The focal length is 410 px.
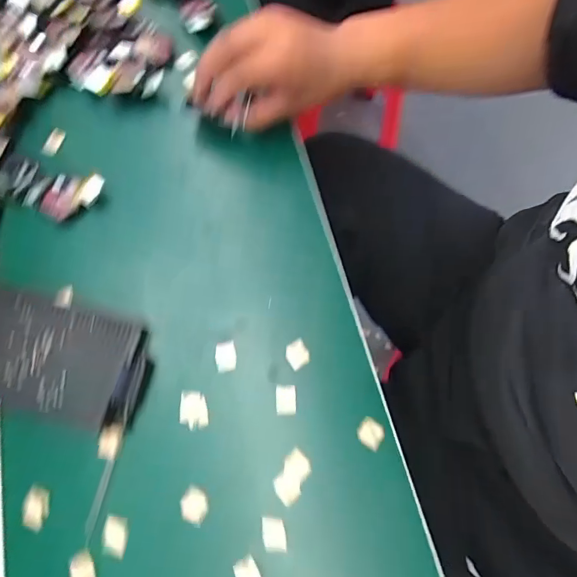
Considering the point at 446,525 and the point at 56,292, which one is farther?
the point at 446,525

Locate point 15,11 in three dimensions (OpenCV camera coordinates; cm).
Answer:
(-29.5, -29.9, 44.0)

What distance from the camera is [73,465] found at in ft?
1.009

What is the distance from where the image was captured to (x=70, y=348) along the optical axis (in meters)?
0.327

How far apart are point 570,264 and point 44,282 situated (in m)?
0.411

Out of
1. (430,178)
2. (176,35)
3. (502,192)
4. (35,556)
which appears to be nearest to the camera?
(35,556)

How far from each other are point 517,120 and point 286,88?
40.6 centimetres

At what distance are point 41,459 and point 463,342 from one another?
0.422 m

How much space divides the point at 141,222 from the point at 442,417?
0.379 meters

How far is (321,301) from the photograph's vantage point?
13.89 inches

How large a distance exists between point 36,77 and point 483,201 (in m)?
0.655

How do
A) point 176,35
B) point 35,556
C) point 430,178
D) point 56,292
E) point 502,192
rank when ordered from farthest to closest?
point 502,192 > point 430,178 > point 176,35 > point 56,292 > point 35,556

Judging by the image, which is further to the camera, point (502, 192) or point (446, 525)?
point (502, 192)

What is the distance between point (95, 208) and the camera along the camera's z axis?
381 millimetres

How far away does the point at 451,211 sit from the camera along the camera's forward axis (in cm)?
52.6

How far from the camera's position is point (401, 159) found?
0.506 m

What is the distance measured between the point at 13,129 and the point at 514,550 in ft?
2.138

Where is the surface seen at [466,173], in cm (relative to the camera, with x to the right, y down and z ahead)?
(29.2, -18.8, 66.8)

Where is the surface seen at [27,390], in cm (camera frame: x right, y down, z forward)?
(-20.2, 7.9, 31.5)

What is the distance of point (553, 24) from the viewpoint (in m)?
0.346

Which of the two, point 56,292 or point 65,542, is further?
point 56,292

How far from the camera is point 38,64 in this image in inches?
16.02

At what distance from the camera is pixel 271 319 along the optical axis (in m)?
0.348
